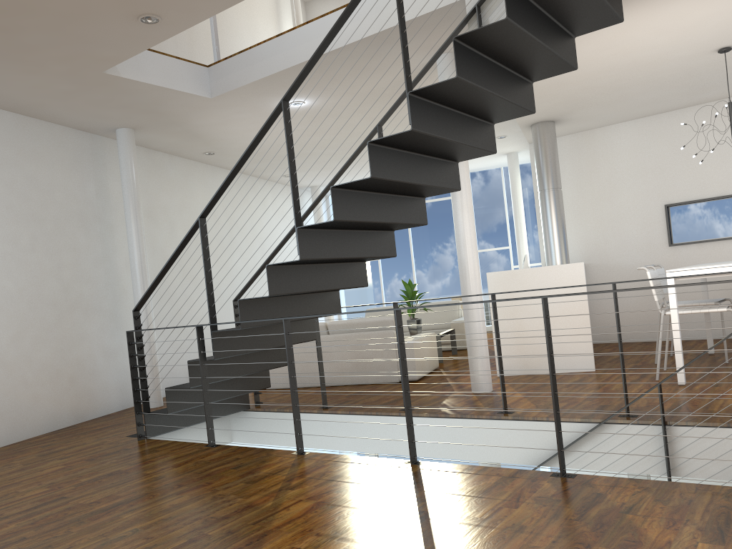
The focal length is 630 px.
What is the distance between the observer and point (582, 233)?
6616mm

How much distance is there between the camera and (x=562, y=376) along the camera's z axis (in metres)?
4.80

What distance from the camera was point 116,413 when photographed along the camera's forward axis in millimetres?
5317

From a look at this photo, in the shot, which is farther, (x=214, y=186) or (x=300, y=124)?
(x=214, y=186)

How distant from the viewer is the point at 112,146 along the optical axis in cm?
570

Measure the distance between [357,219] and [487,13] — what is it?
1.41 m

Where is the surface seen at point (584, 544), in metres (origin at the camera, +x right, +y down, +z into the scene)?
(0.64, 0.74, 1.85)

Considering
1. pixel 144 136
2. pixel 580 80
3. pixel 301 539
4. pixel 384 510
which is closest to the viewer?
pixel 301 539

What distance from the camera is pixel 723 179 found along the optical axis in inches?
230

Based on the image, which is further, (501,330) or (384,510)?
(501,330)

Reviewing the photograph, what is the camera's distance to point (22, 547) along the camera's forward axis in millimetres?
2321

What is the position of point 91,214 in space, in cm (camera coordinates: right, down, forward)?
(-233, -65, 537)

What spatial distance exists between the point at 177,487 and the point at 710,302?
3.95m

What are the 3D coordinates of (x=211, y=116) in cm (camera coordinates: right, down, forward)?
(-131, -147, 536)

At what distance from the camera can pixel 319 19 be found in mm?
4227

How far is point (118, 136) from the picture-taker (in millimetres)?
5417

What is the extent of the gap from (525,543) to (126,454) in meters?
2.60

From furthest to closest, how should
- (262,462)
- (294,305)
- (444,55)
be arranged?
(444,55)
(294,305)
(262,462)

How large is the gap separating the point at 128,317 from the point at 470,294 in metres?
3.12

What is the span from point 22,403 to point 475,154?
360 centimetres

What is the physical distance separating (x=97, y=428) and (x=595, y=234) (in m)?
4.99

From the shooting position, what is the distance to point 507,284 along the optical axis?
507 centimetres

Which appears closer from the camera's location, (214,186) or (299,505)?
(299,505)
